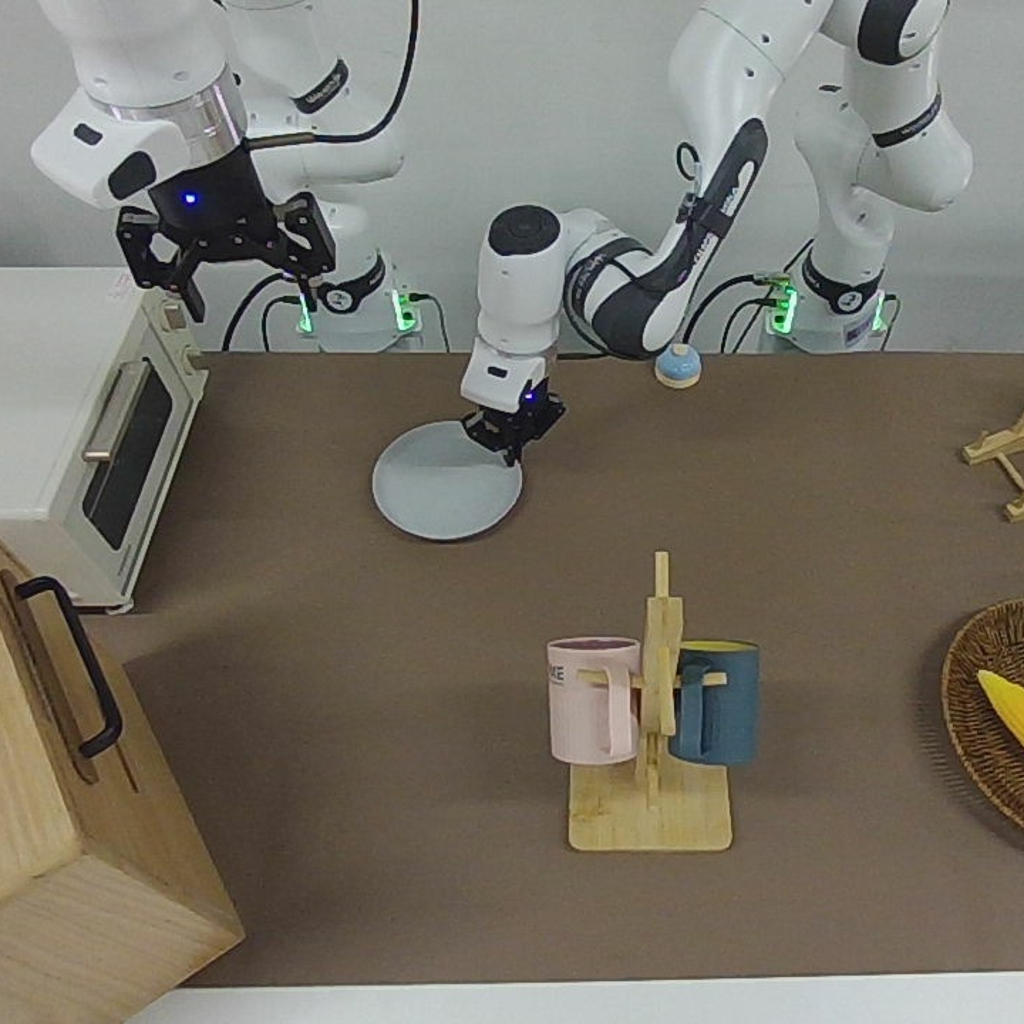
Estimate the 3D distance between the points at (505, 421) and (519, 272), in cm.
23.3
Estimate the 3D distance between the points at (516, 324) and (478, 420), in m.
0.176
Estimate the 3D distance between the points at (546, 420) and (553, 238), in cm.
28.6
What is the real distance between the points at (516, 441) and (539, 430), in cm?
3.3
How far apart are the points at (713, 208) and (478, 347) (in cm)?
28.3
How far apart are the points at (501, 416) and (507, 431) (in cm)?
2.6
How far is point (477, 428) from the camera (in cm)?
104.0
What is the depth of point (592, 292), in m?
0.882
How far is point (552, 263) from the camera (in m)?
0.844
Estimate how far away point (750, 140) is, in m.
0.830
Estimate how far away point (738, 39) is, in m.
0.810
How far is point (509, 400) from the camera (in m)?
0.915
